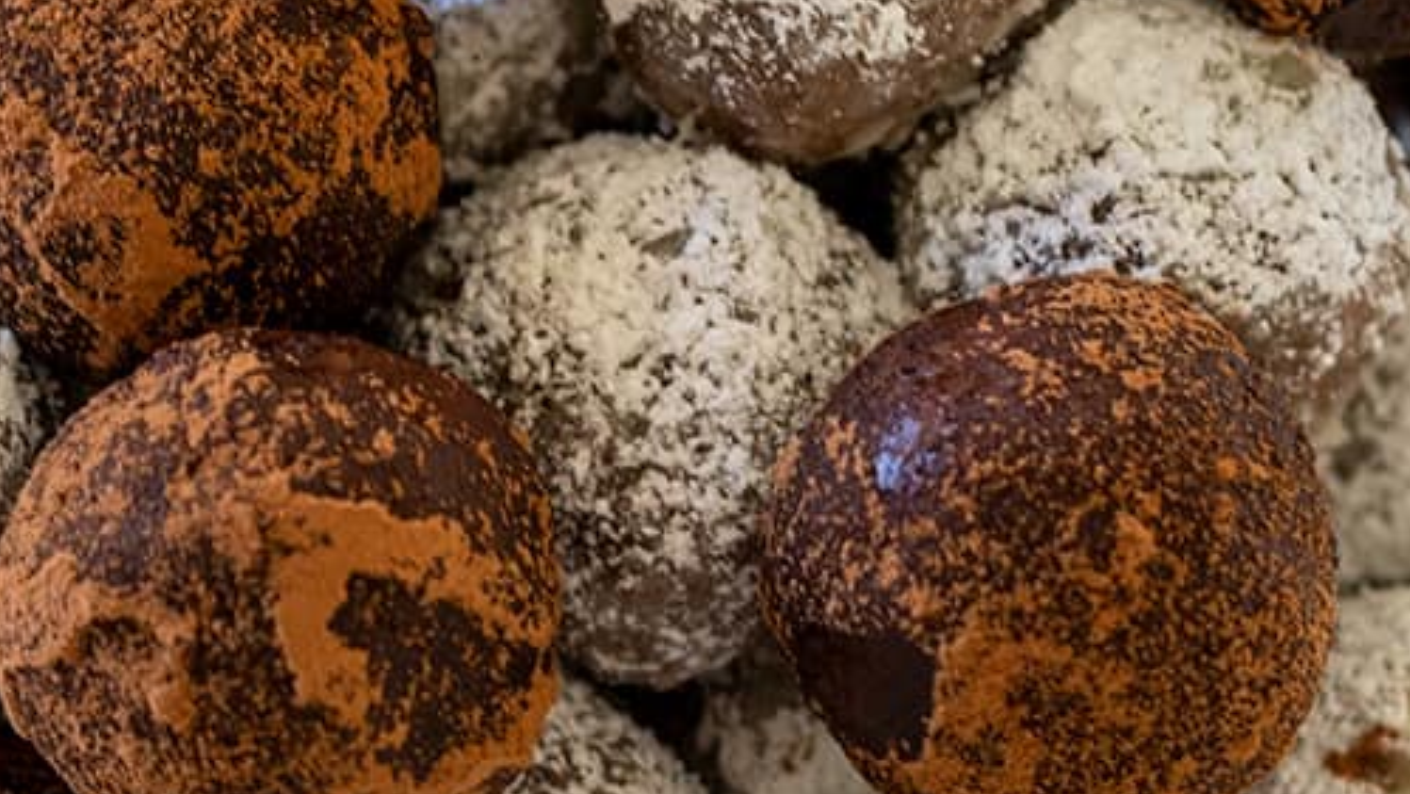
Query: Does the bourbon ball in powdered sugar at x=651, y=368 measure less than 1 cm from side to side? Write 1 for yes and 0 for no.
Result: 0
Query: How far apart, point to point, are the bourbon ball in powdered sugar at x=651, y=368 and the bourbon ball at x=283, y=603? [centimetres] Leave out the unit.
Result: 2.8
Query: What's the range from the camera to the bourbon ball at x=283, y=603? [centimetres] Leave out the unit.
Result: 32.7
